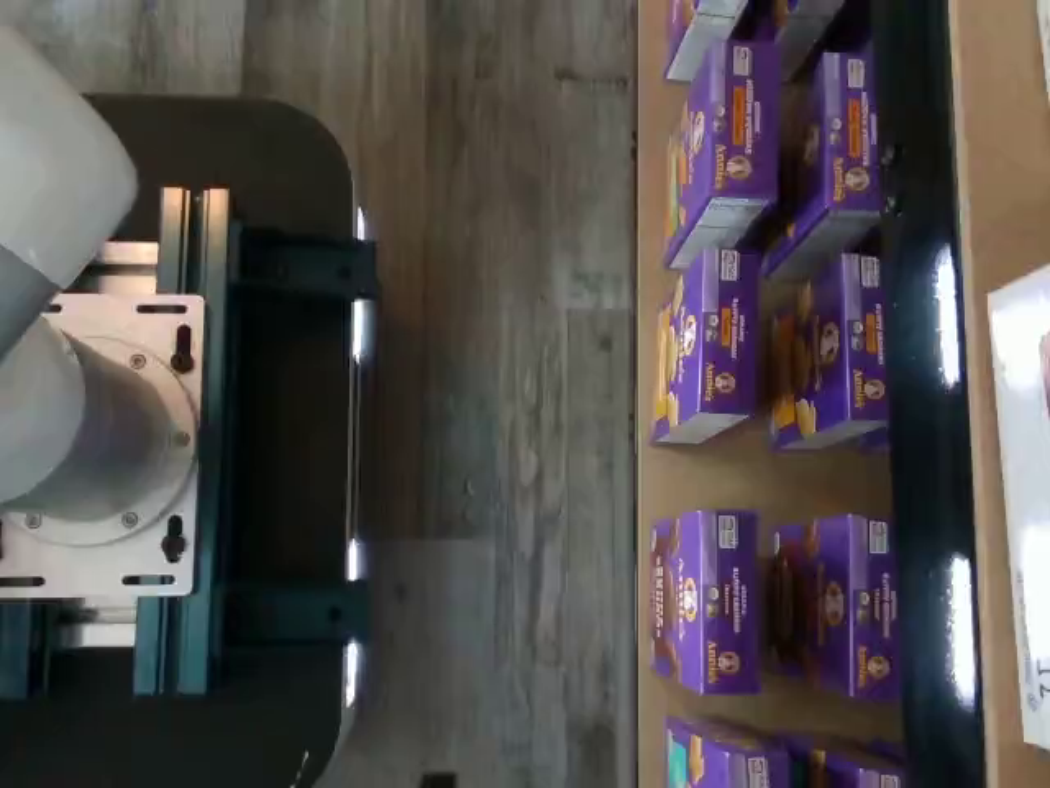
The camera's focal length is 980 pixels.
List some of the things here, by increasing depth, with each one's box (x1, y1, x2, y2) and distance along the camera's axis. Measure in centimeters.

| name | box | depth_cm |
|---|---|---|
| purple snack box | [650, 511, 760, 694] | 74.7 |
| purple snack box | [771, 515, 901, 701] | 76.4 |
| purple snack box | [651, 250, 760, 443] | 78.5 |
| purple snack box | [664, 717, 791, 788] | 79.6 |
| purple snack box | [664, 41, 779, 269] | 81.2 |
| purple snack box | [765, 53, 881, 281] | 81.5 |
| purple snack box | [771, 254, 888, 450] | 82.9 |

